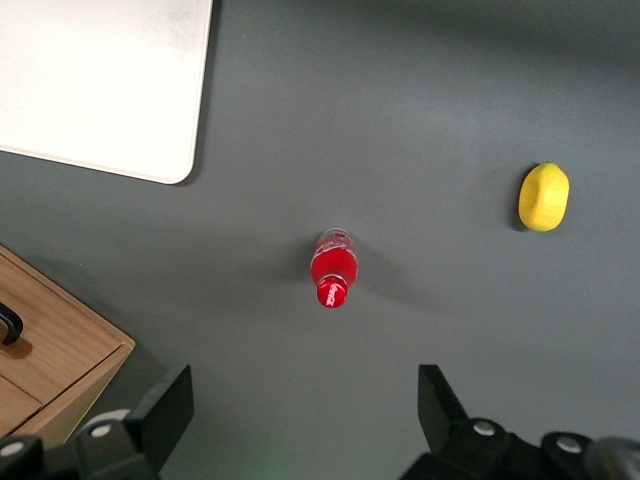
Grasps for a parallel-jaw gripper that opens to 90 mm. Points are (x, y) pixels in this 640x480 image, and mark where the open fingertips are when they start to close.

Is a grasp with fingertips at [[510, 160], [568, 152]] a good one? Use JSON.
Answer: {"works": false, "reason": "misses"}

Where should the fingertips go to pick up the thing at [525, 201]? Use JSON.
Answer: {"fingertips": [[509, 196], [571, 198]]}

